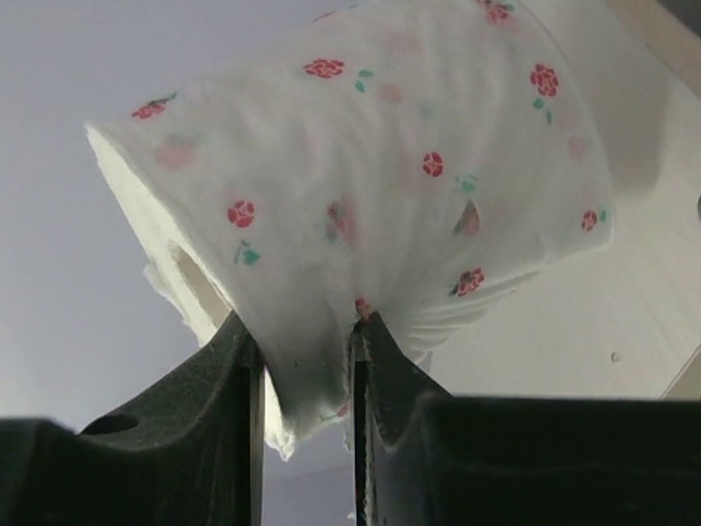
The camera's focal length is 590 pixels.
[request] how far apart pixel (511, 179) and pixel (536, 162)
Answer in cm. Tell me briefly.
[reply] In the real scene, pixel (511, 179) and pixel (536, 162) are separated by 0.8 cm, point to point.
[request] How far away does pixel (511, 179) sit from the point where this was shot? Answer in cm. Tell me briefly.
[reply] The range from the camera to pixel (511, 179) is 14.2 cm.
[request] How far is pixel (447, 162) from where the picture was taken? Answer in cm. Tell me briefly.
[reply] The camera sees pixel (447, 162) at a depth of 13.5 cm.
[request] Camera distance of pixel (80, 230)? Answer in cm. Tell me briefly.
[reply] The distance from the camera to pixel (80, 230) is 46.8 cm.
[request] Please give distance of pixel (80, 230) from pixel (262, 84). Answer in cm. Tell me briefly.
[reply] The distance from pixel (80, 230) to pixel (262, 84) is 38.7 cm.
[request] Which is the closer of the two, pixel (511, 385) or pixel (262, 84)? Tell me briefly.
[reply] Of pixel (511, 385) and pixel (262, 84), nearest the camera position is pixel (262, 84).
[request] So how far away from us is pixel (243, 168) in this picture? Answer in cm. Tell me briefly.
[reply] The estimated depth of pixel (243, 168) from the camera is 12.3 cm.
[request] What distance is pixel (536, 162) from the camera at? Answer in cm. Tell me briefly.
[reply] Pixel (536, 162) lies at roughly 14.4 cm from the camera.
